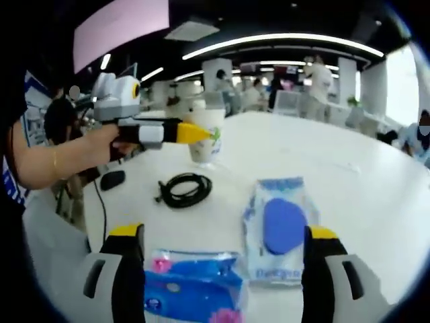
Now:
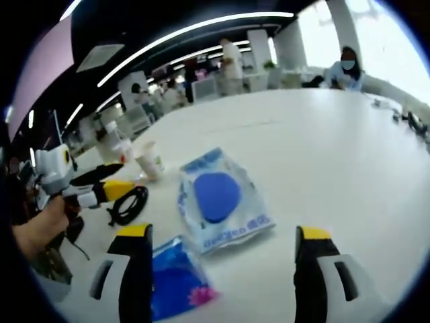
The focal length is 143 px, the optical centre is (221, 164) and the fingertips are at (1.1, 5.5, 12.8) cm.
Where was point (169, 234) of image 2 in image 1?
[222, 245]
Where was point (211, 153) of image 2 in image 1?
[292, 180]
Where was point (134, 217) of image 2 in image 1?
[187, 205]
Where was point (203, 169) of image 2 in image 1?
[280, 193]
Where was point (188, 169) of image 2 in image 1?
[264, 185]
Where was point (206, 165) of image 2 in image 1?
[284, 189]
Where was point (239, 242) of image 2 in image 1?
[291, 284]
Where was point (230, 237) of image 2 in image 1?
[284, 276]
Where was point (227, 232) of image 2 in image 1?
[282, 270]
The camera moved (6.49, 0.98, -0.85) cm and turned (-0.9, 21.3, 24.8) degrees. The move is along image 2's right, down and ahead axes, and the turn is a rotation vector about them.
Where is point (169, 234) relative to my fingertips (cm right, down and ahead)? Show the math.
In image 1: (222, 245)
Lens distortion: too large to triangulate
Estimated depth ≈ 20.0 cm
Right of the camera ≈ -8.5 cm
Down from the camera ≈ 11.4 cm
From the fingertips = (right, down, depth) - fingertips = (-8.5, 11.4, 20.0) - (1.1, 5.5, 12.8) = (-9.6, 5.9, 7.2) cm
Would the fingertips close on that exact spot? no
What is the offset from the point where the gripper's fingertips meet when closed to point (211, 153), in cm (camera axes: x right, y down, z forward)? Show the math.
In image 1: (292, 180)
Lens distortion: too large to triangulate
Estimated depth ≈ 31.1 cm
Right of the camera ≈ -2.3 cm
Down from the camera ≈ -2.3 cm
From the fingertips = (right, down, depth) - fingertips = (-2.3, -2.3, 31.1) - (1.1, 5.5, 12.8) = (-3.4, -7.8, 18.3) cm
Would the fingertips close on that exact spot? no
